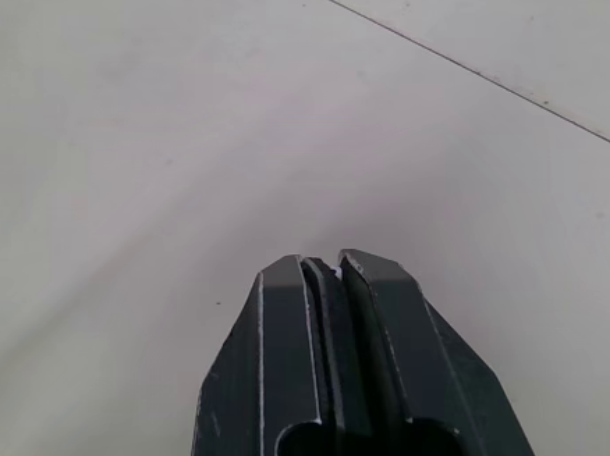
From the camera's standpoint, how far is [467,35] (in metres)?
0.167

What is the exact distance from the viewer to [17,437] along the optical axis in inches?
3.73

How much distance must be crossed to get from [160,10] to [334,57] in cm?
5.8

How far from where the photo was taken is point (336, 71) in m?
0.155

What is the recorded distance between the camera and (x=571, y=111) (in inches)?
5.84

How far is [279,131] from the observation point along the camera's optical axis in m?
0.141

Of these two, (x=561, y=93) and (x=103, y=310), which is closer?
(x=103, y=310)

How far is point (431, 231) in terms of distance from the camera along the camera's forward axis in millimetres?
121

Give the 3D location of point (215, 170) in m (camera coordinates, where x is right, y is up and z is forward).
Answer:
(-0.022, 0.014, 0.133)

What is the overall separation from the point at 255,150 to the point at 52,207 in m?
0.051

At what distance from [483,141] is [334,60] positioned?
48mm

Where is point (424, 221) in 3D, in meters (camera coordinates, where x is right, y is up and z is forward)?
(0.026, 0.001, 0.123)

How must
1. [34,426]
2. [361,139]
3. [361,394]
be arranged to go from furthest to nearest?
[361,139]
[34,426]
[361,394]

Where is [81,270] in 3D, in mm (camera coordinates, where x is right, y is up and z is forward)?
(-49, -9, 116)

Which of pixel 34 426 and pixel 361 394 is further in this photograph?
pixel 34 426

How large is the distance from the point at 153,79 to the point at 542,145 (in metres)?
0.104

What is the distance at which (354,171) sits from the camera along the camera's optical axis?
133 mm

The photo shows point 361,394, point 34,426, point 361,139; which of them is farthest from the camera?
point 361,139

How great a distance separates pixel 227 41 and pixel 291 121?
0.039 metres

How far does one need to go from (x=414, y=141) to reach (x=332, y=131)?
0.021 metres

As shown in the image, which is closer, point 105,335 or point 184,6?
point 105,335

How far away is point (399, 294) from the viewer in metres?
0.072

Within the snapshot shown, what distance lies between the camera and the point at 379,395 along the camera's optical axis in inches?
2.46
